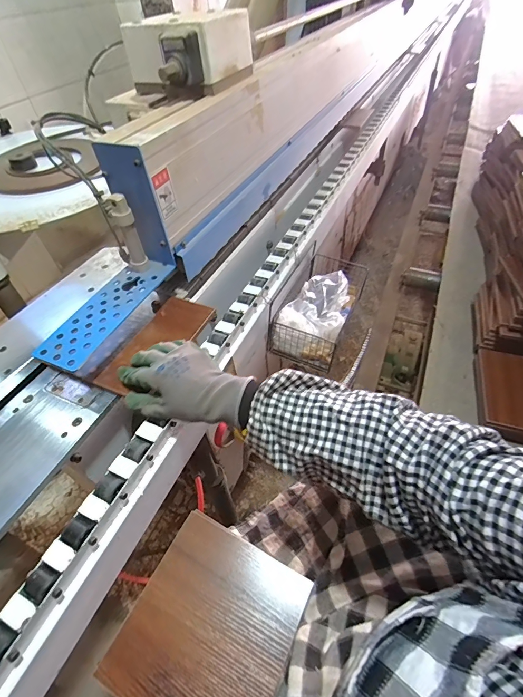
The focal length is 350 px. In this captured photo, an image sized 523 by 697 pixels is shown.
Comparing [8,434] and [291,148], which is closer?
[8,434]

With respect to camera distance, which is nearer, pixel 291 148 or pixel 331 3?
pixel 291 148

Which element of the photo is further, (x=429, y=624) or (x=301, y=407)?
(x=301, y=407)

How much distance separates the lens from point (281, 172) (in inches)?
33.63

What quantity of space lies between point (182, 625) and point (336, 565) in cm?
21.2

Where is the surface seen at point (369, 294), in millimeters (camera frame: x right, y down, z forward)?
(661, -330, 2121)

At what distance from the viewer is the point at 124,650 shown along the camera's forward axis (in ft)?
1.31

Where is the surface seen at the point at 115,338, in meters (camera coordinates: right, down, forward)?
(-0.225, -0.016, 0.534)

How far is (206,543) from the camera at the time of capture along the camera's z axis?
46.4 cm

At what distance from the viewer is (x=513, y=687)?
0.18 meters

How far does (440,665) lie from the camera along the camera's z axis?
0.709 feet

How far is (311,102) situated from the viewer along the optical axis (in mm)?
928

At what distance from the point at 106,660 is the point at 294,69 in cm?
108.9

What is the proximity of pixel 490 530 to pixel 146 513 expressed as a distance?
0.38m

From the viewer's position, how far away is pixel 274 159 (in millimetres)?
805

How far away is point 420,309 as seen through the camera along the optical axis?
2.04 m

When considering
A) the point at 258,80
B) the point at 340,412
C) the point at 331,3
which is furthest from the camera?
the point at 331,3

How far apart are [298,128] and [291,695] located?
3.501 feet

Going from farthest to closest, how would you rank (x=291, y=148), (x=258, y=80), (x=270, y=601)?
(x=291, y=148) > (x=258, y=80) > (x=270, y=601)

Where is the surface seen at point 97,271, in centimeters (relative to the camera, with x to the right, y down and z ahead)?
(-29.8, -14.1, 63.3)

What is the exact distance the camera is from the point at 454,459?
28.0cm

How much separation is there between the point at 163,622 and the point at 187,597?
0.119ft

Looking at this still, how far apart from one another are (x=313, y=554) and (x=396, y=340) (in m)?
0.92
